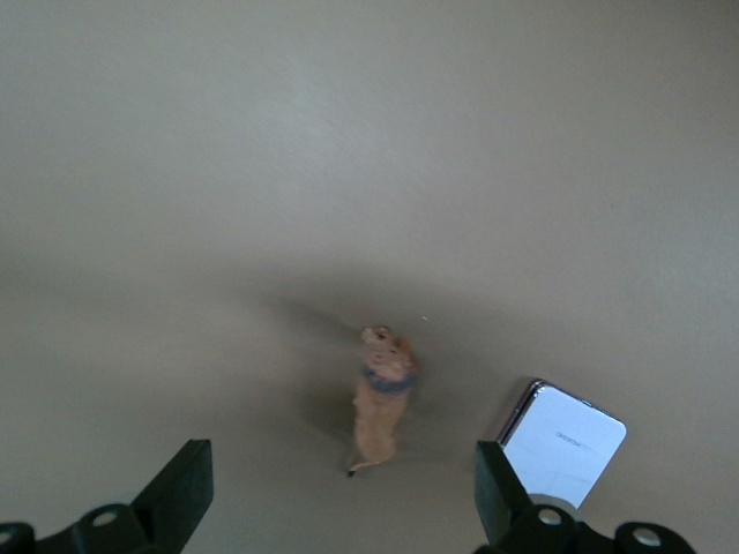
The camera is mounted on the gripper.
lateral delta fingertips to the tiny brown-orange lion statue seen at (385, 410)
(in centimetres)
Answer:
1.8 right
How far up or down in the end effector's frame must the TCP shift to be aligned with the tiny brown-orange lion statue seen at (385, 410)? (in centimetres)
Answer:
2.7 down
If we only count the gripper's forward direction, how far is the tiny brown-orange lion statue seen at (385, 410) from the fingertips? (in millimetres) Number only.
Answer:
112
